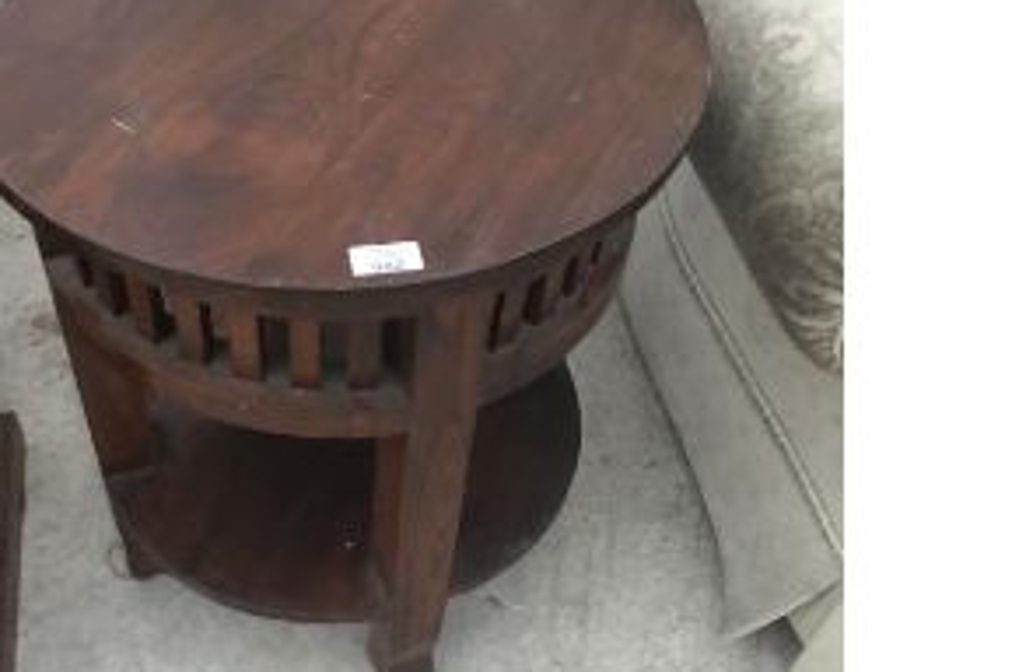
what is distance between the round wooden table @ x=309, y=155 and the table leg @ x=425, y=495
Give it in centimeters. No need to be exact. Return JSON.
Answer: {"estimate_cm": 30}
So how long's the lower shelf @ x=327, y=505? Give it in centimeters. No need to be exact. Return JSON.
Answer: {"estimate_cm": 43}
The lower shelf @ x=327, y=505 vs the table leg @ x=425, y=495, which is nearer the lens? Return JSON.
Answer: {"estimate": "table leg"}
